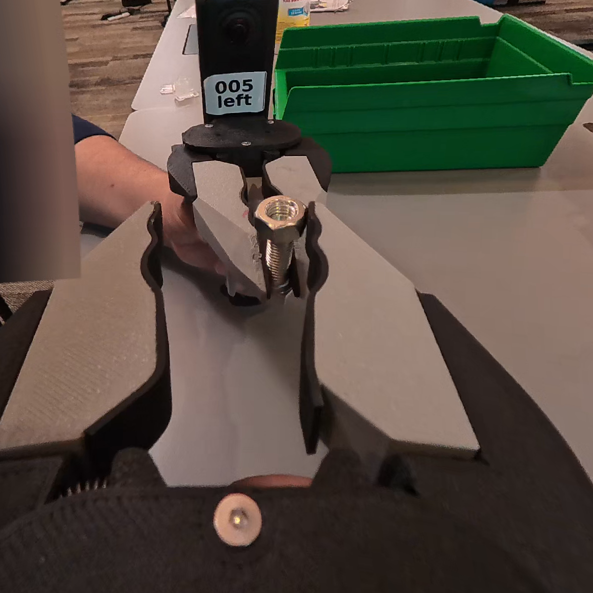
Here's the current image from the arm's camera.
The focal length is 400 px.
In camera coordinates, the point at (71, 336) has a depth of 7.6 cm.
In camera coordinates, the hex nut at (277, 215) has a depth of 14.0 cm.
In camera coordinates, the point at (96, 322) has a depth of 8.0 cm.
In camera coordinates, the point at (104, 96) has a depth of 244.3 cm.
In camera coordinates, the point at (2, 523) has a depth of 5.2 cm.
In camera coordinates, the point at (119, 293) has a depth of 8.7 cm.
